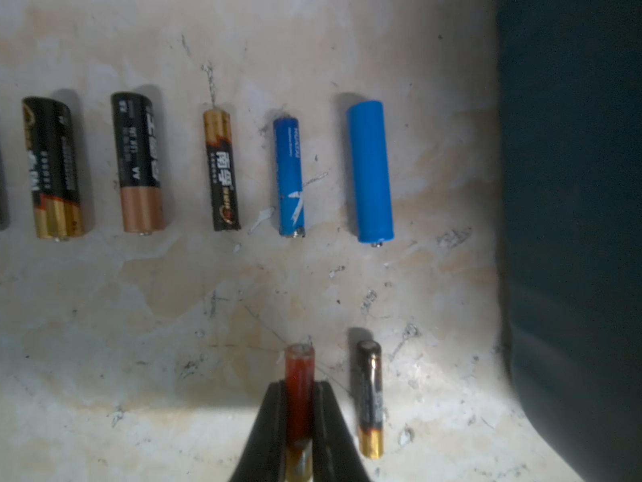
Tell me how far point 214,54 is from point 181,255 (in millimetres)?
78

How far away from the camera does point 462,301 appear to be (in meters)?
0.118

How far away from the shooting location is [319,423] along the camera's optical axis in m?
0.075

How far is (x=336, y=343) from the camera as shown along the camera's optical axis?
11.6 cm

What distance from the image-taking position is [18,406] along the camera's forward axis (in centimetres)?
11.0

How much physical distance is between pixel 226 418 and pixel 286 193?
9.4 centimetres

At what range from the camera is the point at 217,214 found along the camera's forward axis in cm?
10.1

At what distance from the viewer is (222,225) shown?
0.102 metres

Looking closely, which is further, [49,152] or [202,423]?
[202,423]

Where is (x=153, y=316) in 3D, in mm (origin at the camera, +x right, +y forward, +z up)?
(-72, 111, -30)

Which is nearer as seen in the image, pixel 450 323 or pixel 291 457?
pixel 291 457

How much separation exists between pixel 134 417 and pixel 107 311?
45 mm

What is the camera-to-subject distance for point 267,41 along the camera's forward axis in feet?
0.355

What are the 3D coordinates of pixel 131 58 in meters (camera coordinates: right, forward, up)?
(-0.077, 0.106, 0.070)

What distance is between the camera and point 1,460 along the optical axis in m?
0.111

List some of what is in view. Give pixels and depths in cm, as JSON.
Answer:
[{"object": "slim red battery", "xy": [299, 374], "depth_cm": 8.6}]

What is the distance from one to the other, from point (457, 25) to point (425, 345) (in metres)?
0.124
